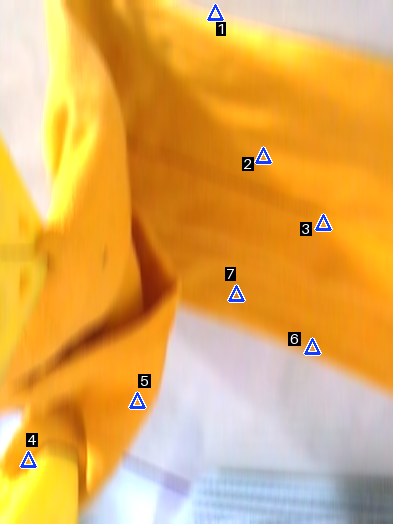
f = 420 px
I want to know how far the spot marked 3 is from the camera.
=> 21.9 cm.
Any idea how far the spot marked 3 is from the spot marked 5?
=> 12.6 cm.
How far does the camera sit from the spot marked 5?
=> 18.4 cm.
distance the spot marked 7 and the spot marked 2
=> 10.8 cm.
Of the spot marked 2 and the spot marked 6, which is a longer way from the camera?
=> The spot marked 6.
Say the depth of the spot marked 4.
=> 18.5 cm.
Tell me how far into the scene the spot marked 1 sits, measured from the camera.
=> 17.0 cm.
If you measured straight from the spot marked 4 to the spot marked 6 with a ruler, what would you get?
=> 19.3 cm.
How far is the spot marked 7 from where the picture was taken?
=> 28.4 cm.
